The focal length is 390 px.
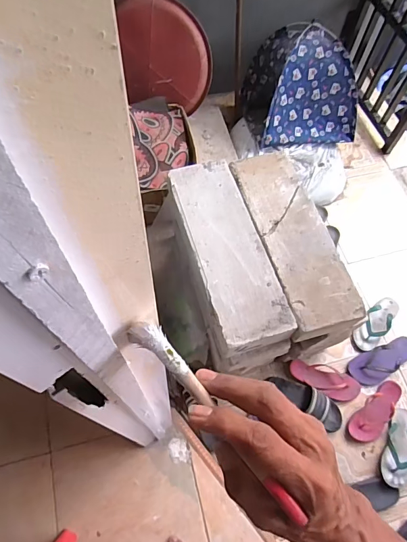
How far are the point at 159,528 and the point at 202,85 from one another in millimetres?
1582

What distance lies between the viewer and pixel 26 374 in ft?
0.795

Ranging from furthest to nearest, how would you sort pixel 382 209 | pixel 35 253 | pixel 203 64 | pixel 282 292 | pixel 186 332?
pixel 382 209 > pixel 203 64 > pixel 186 332 > pixel 282 292 > pixel 35 253

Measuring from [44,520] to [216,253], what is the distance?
2.939 ft

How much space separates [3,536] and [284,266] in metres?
1.094

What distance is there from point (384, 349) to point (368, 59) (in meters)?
1.384

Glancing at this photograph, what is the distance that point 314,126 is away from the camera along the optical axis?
68.00 inches

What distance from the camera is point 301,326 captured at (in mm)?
1033

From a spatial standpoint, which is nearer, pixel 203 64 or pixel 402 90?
pixel 203 64

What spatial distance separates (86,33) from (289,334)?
100.7 cm

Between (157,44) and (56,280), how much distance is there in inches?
64.30

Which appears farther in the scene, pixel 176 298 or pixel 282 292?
pixel 176 298

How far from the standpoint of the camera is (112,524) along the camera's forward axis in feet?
3.578

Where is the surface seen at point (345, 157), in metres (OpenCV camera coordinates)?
(0.686, -0.548, 1.894)

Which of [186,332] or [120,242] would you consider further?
[186,332]

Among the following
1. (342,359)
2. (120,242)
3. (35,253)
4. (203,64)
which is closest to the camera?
(35,253)

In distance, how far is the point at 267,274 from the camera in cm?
109.4

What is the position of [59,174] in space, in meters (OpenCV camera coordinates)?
(-0.049, -0.033, 0.134)

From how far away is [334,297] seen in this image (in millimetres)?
1074

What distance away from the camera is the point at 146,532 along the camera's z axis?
42.42 inches

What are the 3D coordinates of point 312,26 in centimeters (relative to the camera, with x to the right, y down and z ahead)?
(44.9, -101.4, 161.9)

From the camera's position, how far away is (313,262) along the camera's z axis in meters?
1.115

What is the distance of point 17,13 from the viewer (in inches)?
3.49
